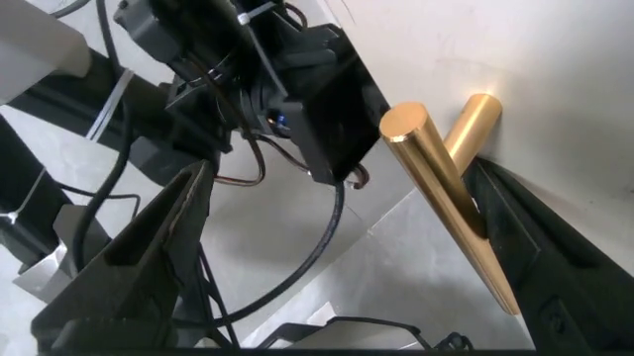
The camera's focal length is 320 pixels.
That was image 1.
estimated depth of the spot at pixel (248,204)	0.699 meters
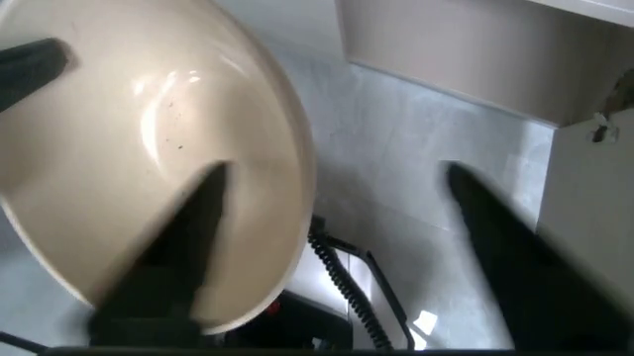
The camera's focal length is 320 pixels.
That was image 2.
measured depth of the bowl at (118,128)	0.158 meters
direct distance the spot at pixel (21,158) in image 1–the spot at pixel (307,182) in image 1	0.495 meters
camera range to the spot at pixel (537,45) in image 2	0.553 meters
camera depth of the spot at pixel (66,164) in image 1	0.528 meters
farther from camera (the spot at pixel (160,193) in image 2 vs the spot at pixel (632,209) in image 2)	the spot at pixel (632,209) in image 2
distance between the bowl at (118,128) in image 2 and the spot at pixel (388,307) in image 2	0.434 meters
